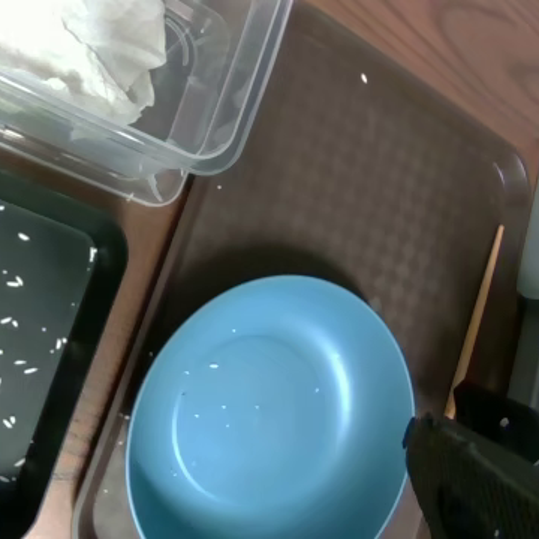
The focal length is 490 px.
Is the gap between the fingertips and the blue dish at column 274, row 406 smaller than 180 millimetres?
nope
